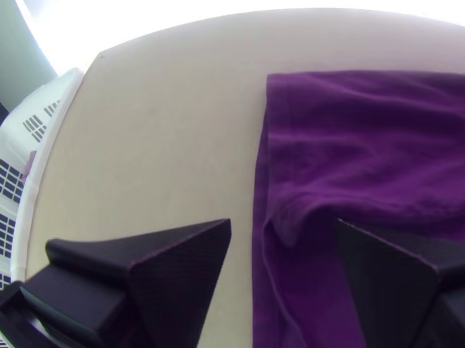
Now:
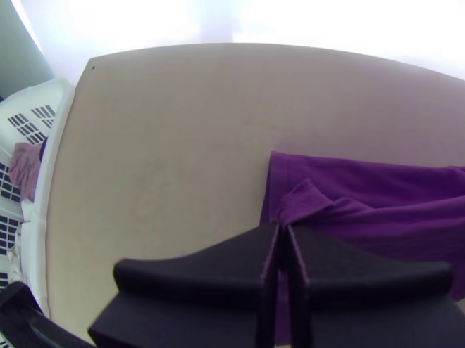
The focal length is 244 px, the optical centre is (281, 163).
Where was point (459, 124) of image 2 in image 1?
out of view
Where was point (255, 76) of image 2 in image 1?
[252, 32]
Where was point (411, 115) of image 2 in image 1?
[421, 49]
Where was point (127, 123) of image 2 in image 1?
[128, 86]
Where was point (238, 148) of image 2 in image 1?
[235, 84]
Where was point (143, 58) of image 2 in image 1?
[148, 41]
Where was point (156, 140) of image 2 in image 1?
[154, 93]
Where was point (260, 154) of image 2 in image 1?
[259, 85]
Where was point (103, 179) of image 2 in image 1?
[98, 135]
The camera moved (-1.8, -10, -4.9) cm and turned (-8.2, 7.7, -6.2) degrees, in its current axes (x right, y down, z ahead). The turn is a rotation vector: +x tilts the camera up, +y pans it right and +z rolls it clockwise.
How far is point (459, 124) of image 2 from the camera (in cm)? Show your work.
Match in image 1: out of view, so can't triangulate
Depth by eye ~ 31.7 cm
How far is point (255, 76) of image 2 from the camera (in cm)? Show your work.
Match in image 1: (252, 32)
Lens distortion: too large to triangulate
Depth by eye ~ 29.6 cm
